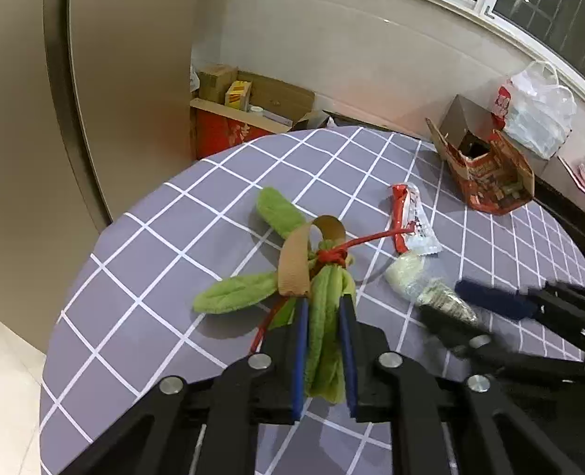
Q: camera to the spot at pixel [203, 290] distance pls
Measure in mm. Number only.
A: 149
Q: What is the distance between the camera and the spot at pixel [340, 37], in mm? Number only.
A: 872
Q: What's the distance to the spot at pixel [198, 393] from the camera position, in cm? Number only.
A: 6.9
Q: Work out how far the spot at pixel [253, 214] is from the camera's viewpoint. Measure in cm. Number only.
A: 19.0
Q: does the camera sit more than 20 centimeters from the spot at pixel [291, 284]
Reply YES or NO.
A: NO
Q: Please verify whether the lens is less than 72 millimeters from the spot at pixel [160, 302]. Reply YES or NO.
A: NO
